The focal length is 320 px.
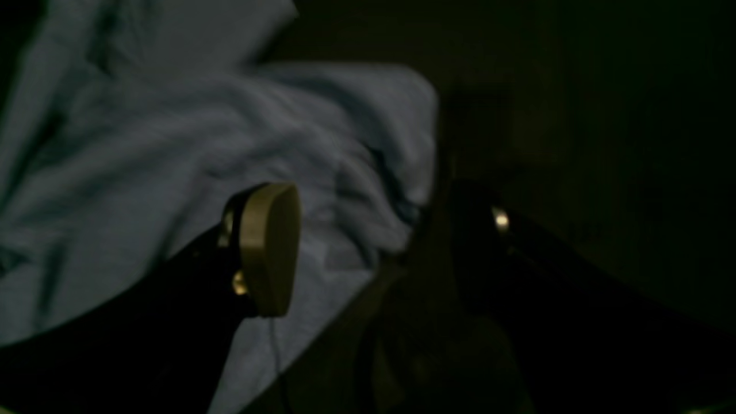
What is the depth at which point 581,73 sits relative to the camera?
208 mm

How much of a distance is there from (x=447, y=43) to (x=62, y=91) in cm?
29.5

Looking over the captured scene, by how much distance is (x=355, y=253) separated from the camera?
0.21 m

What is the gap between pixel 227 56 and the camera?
0.24 meters

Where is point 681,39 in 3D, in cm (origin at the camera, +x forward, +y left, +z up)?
(20.2, -20.5, 11.0)

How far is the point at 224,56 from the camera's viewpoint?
9.36 inches

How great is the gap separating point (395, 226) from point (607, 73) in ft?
0.56

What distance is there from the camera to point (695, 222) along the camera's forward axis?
0.18 m

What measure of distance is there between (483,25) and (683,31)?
129 millimetres

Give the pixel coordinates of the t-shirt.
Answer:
(172, 144)

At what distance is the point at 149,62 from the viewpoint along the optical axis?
24.5cm

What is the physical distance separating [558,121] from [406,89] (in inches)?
4.18

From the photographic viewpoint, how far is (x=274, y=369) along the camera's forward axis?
0.679 ft

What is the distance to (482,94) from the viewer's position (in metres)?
0.21

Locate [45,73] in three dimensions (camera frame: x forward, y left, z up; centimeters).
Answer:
(23.9, 25.1, 10.4)
